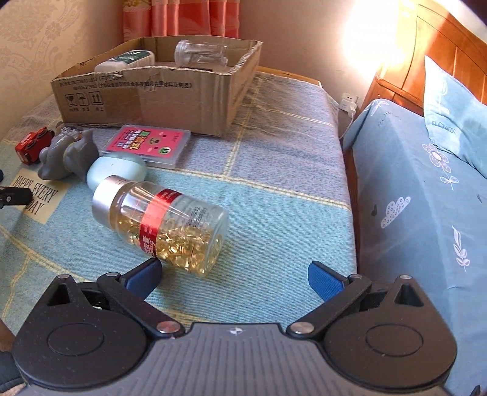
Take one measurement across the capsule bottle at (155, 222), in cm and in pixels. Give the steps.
True size ≈ 4.2 cm
Edges: (144, 251), (169, 188)
Size in pixels = √((169 − 144)² + (251 − 188)²) = 68 px
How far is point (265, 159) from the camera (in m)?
0.231
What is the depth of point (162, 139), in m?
0.222
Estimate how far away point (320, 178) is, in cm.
22.3
